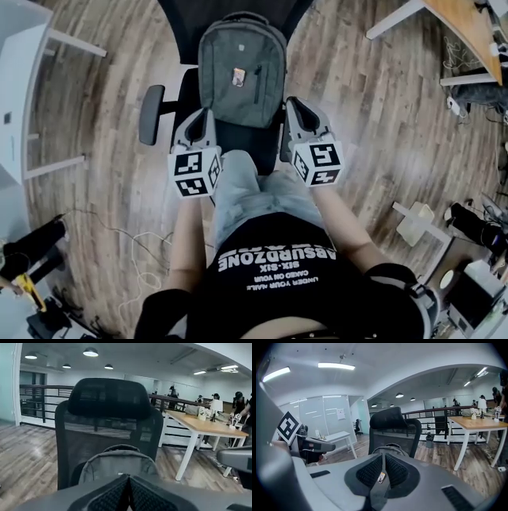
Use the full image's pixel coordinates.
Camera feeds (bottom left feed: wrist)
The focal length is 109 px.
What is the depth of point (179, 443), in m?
2.249
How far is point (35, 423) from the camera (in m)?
2.261
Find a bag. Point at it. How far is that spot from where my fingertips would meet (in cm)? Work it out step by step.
Where the fingertips would meet: at (135, 469), depth ≈ 11.0 cm
Bag: at (117, 461), depth ≈ 40.8 cm
Forward = object depth − fingertip depth = 40.8 − 11.0 = 29.8 cm
Right of the fingertips ≈ -4.8 cm
Down from the fingertips ≈ 11.1 cm
Distance = √(forward² + right² + down²) = √(29.8² + (-4.8)² + 11.1²) = 32.2 cm
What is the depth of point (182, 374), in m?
5.509
